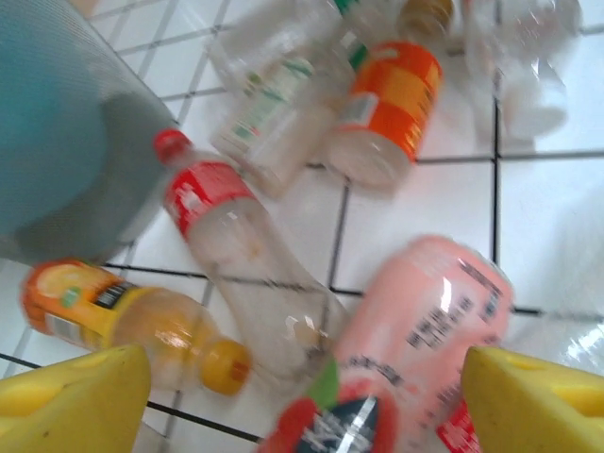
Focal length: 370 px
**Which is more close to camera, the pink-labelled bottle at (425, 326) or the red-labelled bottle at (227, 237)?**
The pink-labelled bottle

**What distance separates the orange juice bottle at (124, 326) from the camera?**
237 millimeters

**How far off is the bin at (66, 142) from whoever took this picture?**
254 millimeters

